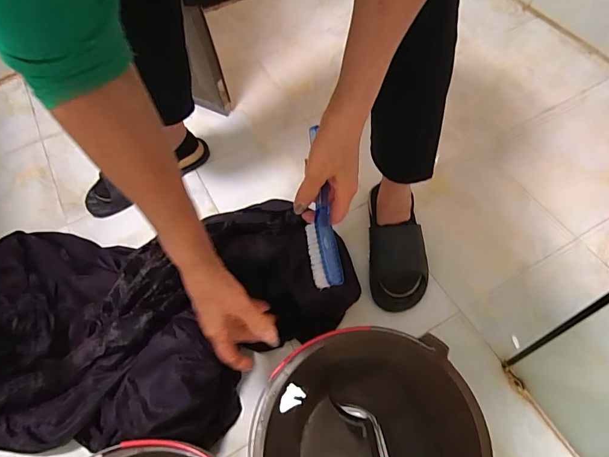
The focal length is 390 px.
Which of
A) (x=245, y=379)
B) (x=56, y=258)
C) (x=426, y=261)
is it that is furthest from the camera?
(x=56, y=258)

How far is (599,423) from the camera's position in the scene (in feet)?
1.865

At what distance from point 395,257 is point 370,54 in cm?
41.8

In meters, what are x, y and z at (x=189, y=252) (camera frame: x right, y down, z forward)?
(-0.120, 0.027, 0.425)

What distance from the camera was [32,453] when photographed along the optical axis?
647 mm

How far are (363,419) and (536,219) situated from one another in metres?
0.587

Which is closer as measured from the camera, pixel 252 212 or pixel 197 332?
pixel 197 332

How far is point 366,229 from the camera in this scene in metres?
0.768

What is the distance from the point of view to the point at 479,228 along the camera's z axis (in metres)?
0.811

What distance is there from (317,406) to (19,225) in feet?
2.456

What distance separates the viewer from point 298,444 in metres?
0.568

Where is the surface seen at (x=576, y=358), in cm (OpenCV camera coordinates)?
(46.0, 22.0, 62.5)

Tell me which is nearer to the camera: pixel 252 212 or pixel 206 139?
pixel 252 212

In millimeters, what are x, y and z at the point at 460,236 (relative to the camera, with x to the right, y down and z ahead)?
(323, 19, 793)

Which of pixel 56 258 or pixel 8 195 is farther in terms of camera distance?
pixel 8 195

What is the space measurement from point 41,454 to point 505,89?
124.8 cm

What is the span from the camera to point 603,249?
29.13 inches

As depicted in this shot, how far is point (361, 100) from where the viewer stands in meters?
0.405

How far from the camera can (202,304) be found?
1.463 ft

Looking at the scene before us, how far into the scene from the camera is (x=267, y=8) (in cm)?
127.2

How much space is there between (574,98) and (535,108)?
89mm

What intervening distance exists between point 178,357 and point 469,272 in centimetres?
54.8

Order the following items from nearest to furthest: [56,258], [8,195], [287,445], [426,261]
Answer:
1. [287,445]
2. [426,261]
3. [56,258]
4. [8,195]
